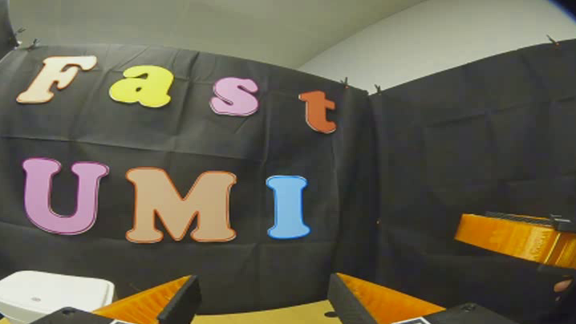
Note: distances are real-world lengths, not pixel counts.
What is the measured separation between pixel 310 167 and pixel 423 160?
43.9 centimetres

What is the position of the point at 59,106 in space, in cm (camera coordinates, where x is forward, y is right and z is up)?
(58.6, -77.8, 23.9)

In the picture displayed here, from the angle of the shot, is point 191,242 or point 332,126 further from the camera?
point 332,126

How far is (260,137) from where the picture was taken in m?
0.914

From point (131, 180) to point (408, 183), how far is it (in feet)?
3.163

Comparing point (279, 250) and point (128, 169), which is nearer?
point (128, 169)

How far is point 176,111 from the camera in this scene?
0.806 meters

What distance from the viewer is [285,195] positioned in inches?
33.79

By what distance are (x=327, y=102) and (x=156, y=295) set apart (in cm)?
110.1

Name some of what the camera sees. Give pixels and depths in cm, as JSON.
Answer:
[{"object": "black cloth wall", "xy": [419, 156], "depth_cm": 87.5}]

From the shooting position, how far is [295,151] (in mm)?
952

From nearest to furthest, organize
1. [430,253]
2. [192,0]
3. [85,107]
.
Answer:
[85,107], [430,253], [192,0]

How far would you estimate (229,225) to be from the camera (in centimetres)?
76.8

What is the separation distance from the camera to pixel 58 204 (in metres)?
0.523

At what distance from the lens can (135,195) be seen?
659 mm

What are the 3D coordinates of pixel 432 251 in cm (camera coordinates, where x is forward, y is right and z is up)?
(73.9, 52.2, -34.7)

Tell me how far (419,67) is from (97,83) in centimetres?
149.5

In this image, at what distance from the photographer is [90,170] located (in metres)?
0.603
